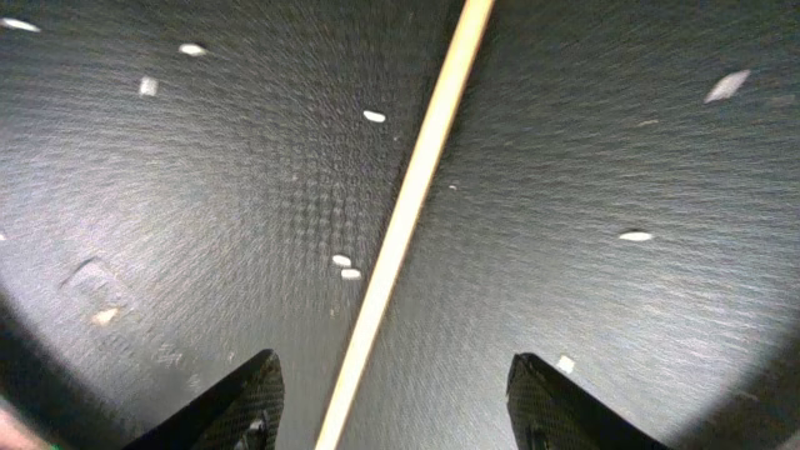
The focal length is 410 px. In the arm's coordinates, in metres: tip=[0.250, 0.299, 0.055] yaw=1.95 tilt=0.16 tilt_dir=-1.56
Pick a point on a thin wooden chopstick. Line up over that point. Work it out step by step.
Thin wooden chopstick: at (406, 225)
Spot straight below the gripper: (421, 263)
Offset right in the picture ≈ -0.006 m
Offset up in the picture ≈ 0.014 m
Picture right, in the arm's axes = (cos(yaw), sin(yaw)) = (cos(1.95), sin(1.95)) = (-0.370, 0.929)
Picture up, in the arm's axes = (-sin(yaw), cos(yaw)) = (-0.929, -0.370)
Move = offset right × picture right + offset up × picture up = -0.006 × (-0.370, 0.929) + 0.014 × (-0.929, -0.370) = (-0.011, -0.011) m
Target = tip + move = (0.250, 0.299) + (-0.011, -0.011) = (0.239, 0.288) m
Length of the move = √((-0.011)² + (-0.011)²) = 0.016 m
Lined up before moving (within 0.02 m)? 0.016 < 0.02, so yes
